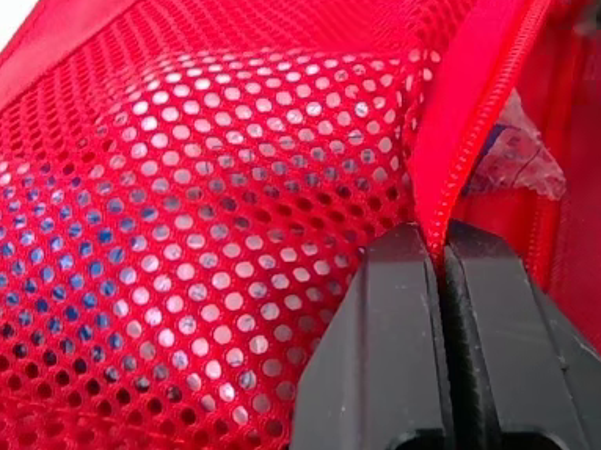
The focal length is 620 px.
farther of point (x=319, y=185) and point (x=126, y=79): point (x=126, y=79)
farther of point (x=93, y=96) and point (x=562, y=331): point (x=93, y=96)
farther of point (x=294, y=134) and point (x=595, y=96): point (x=595, y=96)
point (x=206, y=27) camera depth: 5.4 in
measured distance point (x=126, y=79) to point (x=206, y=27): 0.9 in
